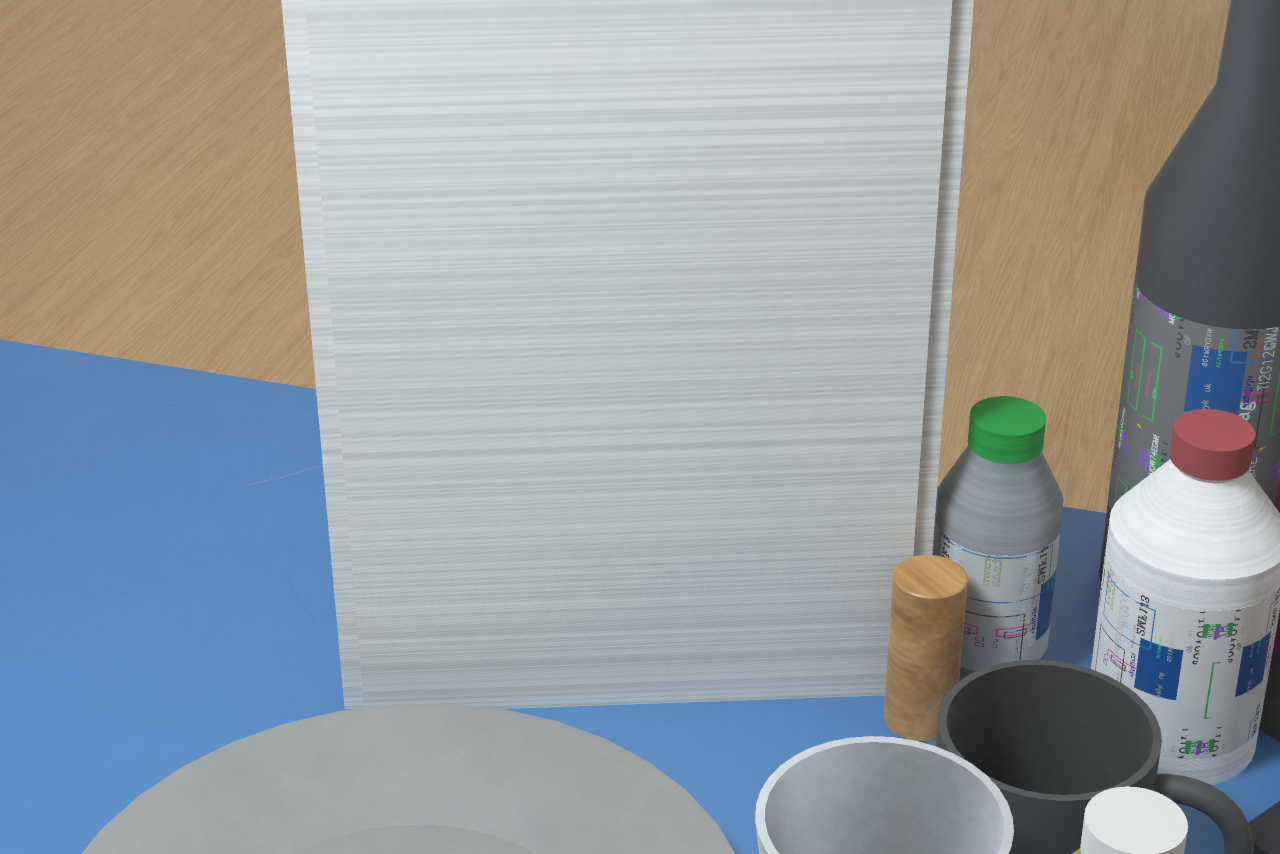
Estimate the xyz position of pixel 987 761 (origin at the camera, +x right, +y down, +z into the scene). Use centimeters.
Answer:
(13.1, 12.6, 88.5)

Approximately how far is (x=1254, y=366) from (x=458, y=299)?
32.4cm

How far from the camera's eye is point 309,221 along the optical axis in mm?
854

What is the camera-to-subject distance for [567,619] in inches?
37.42

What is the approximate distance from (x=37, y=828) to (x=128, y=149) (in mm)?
2047

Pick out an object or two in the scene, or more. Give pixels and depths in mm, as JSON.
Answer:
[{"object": "cylinder", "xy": [923, 643], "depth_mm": 927}]

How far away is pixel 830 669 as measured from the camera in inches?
38.22

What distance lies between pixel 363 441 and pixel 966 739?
0.254 m

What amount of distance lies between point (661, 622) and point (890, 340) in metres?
0.155

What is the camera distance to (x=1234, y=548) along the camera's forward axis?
2.877 feet

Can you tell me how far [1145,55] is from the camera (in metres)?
3.095

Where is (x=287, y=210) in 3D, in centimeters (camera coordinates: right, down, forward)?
(-40.7, -25.0, 271.8)

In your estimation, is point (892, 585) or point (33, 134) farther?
point (33, 134)

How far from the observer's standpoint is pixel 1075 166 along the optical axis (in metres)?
2.810

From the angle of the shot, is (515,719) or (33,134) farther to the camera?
(33,134)

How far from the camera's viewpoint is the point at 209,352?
2.440 meters

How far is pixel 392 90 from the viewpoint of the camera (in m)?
0.825
